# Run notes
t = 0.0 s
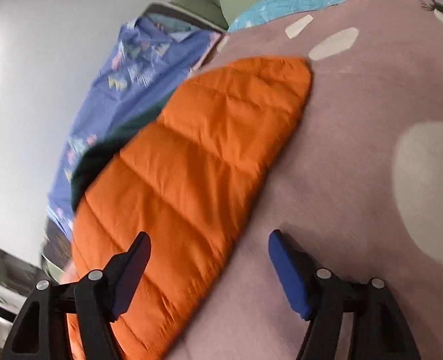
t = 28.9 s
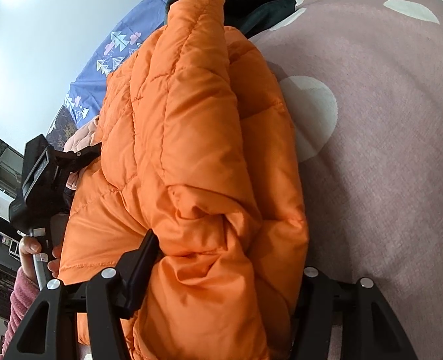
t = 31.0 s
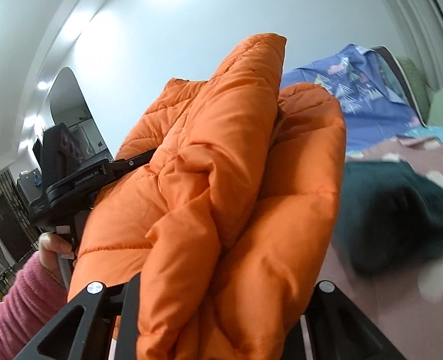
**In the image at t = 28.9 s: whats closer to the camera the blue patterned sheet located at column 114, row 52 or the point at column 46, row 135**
The blue patterned sheet located at column 114, row 52 sits closer.

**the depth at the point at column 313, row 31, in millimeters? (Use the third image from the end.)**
The point at column 313, row 31 sits about 235mm away.

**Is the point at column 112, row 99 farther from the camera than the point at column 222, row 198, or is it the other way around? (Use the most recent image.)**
The point at column 112, row 99 is deeper.

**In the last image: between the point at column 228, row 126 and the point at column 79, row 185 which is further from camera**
It's the point at column 79, row 185.

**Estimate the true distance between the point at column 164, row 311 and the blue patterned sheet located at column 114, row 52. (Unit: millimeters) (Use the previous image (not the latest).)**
roughly 1267mm

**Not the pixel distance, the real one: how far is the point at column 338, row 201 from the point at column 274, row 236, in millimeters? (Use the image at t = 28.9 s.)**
That's roughly 43mm.

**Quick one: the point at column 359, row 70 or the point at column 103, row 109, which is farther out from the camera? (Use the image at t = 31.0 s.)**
The point at column 103, row 109 is further away.

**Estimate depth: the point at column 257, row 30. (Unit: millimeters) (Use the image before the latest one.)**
251mm from the camera.

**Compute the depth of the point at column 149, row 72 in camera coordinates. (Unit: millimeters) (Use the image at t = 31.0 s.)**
It's roughly 1312mm from the lens.

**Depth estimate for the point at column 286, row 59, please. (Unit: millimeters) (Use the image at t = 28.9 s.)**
I'd estimate 154mm.

